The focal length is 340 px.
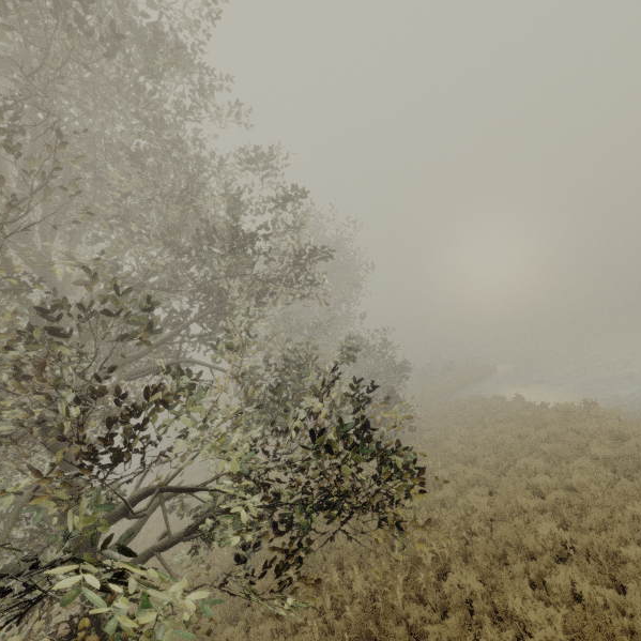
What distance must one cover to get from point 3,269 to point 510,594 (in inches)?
338

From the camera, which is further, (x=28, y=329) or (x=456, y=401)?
(x=456, y=401)

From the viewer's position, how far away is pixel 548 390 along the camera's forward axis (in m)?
21.8

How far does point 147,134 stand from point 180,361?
505cm

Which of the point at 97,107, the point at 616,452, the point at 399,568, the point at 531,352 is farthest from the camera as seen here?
the point at 531,352

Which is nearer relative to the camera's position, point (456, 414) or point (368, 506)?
point (368, 506)

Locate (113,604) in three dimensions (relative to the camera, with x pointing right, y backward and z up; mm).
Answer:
(-1442, -2413, -1978)

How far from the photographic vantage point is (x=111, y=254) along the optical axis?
22.4ft

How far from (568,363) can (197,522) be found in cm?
3214

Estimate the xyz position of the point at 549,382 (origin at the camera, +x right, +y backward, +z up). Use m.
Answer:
(15.83, -23.81, -4.27)

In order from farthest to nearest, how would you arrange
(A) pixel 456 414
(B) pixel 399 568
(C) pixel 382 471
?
(A) pixel 456 414 → (B) pixel 399 568 → (C) pixel 382 471

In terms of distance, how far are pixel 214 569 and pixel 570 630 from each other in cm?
1046

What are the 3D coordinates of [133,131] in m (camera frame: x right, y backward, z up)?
(-4.01, -7.26, 4.06)

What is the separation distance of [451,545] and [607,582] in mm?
2771

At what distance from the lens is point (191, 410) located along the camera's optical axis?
4.25 m

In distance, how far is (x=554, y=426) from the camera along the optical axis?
43.1 feet

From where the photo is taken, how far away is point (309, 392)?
21.1ft

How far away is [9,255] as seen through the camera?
12.2ft

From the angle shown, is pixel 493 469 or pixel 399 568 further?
pixel 493 469

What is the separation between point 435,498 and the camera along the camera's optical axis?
11.2 metres

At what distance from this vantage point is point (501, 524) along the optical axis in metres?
8.60

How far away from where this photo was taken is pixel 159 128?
7.52 m

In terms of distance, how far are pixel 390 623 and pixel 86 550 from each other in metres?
5.67
